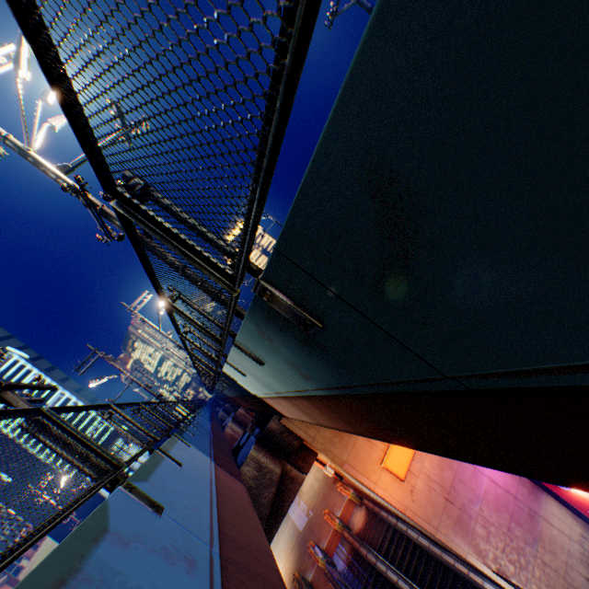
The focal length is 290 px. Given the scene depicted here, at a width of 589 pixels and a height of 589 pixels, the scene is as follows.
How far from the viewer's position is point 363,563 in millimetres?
15328

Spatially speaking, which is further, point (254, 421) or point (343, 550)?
point (343, 550)

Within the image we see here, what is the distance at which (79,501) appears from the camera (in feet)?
7.55

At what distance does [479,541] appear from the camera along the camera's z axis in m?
11.8

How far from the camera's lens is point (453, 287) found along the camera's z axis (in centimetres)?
115

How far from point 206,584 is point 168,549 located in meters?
0.46

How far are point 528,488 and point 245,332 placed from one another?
1667cm

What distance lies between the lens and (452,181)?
0.84m

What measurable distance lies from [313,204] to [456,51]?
68 centimetres

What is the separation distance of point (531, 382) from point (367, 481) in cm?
1231

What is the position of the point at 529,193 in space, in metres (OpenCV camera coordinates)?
(0.61, -0.26, 0.76)

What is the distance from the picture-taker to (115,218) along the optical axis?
18.2 ft

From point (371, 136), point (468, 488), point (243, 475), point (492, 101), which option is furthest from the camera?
point (468, 488)

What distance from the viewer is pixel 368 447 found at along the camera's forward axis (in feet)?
38.9

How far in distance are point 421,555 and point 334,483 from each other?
8.88 m

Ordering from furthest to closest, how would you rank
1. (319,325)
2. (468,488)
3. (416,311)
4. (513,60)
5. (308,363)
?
(468,488) → (308,363) → (319,325) → (416,311) → (513,60)

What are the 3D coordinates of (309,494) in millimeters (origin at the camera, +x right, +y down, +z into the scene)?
(1271, 16748, 24641)

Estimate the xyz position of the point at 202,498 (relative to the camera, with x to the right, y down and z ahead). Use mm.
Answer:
(-1481, 3296, 4762)

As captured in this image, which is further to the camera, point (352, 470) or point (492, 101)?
point (352, 470)

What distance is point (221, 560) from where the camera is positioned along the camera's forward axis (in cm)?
335

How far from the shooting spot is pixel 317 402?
467 cm

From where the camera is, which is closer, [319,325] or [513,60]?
[513,60]

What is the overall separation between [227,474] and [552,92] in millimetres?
9574
